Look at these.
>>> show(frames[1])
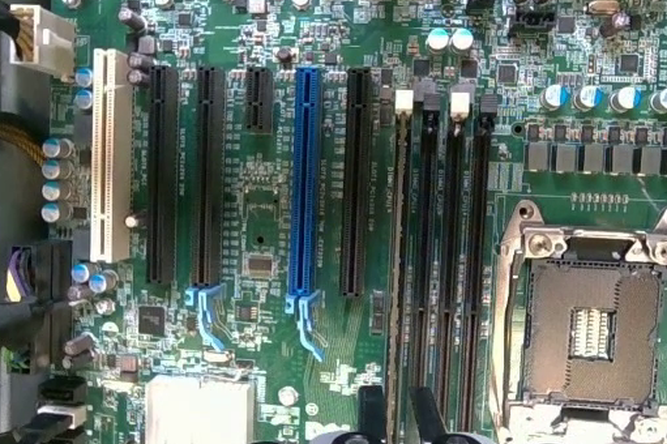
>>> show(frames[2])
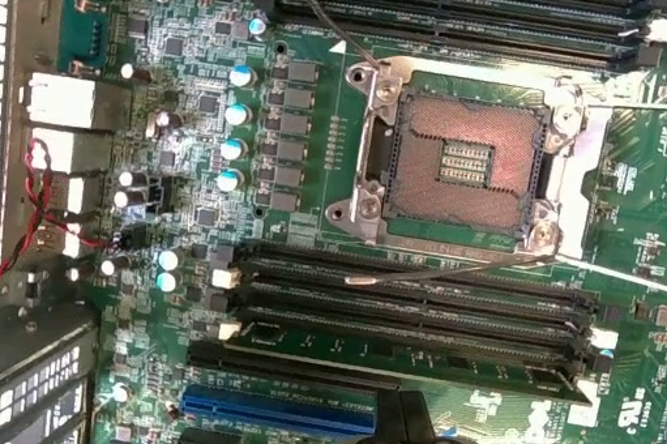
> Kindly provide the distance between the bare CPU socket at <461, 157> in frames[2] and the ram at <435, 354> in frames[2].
8.1 centimeters
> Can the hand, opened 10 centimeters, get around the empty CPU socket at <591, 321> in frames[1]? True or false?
True
